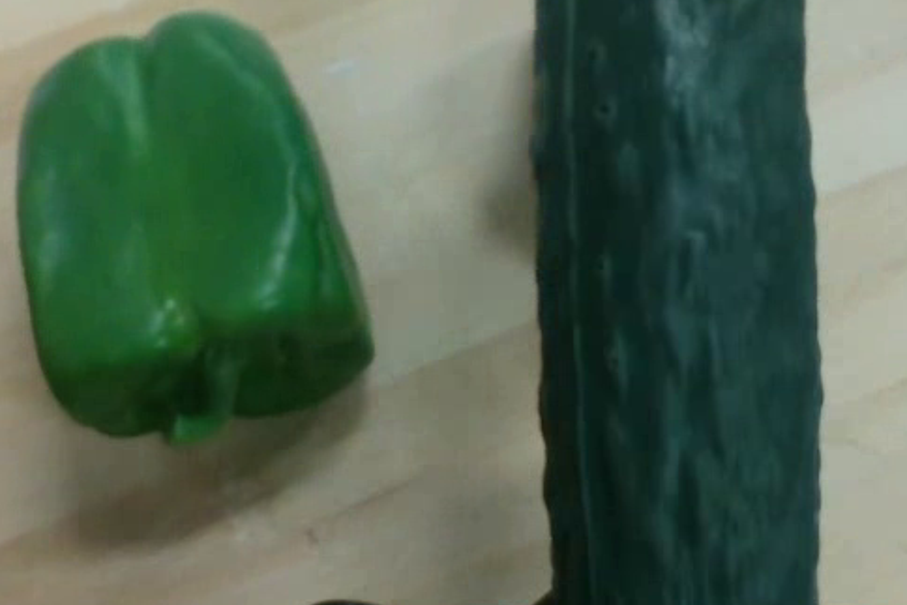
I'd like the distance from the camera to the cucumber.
123mm.
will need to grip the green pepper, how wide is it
63mm.
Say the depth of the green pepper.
221mm.
